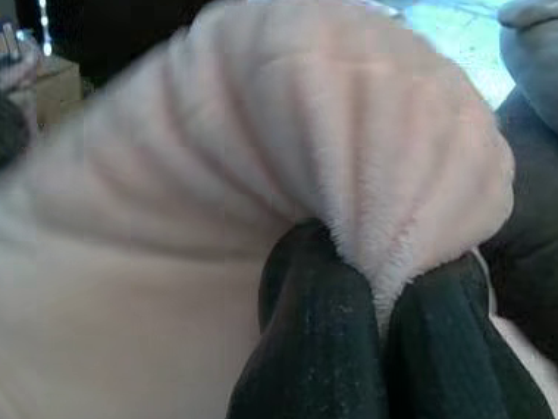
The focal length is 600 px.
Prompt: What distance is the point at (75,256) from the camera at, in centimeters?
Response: About 11.9 cm

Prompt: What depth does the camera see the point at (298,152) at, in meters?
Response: About 0.088 m

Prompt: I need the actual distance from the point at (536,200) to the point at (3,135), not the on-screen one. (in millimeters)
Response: About 448 mm

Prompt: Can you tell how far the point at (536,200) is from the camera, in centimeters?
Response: About 48.3 cm

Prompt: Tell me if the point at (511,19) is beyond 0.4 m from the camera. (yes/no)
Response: Yes

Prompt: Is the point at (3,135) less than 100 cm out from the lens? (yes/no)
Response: Yes

